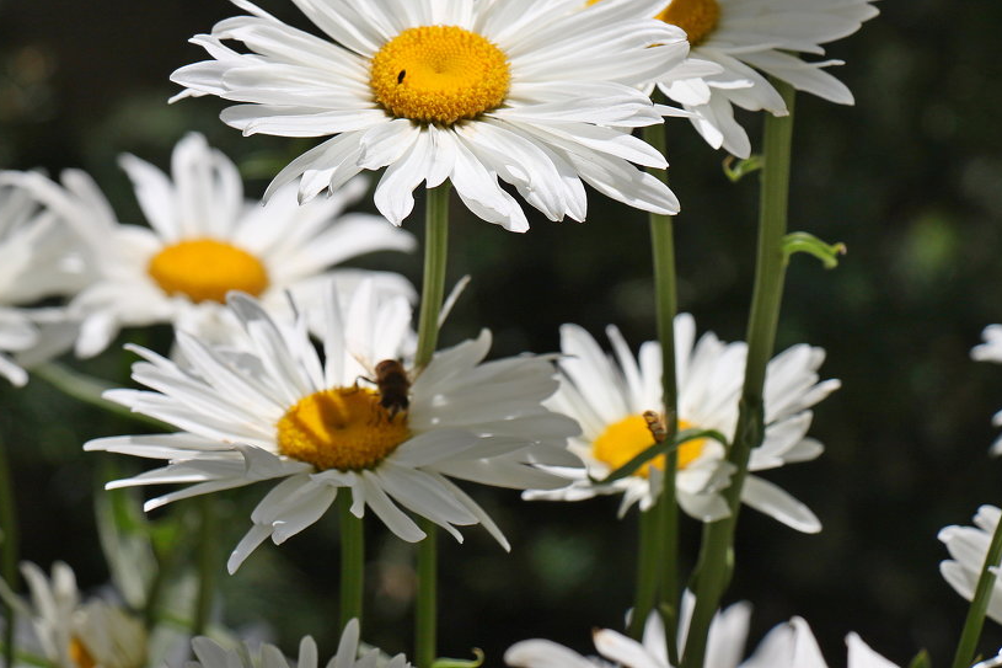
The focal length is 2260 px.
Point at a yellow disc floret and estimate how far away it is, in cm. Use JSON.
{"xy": [440, 75], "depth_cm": 33.0}
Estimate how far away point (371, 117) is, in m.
0.33
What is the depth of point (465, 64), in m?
0.33
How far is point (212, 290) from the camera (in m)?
0.42
